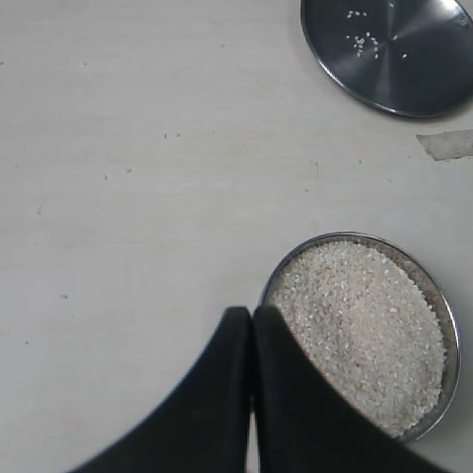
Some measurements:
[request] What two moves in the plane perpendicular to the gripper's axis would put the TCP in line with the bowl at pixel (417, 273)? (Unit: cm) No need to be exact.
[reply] 12cm to the right, then 9cm down.
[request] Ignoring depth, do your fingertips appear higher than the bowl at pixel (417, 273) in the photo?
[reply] No.
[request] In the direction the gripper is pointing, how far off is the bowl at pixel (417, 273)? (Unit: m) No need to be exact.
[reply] 0.22m.
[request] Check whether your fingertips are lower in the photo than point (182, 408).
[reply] No.
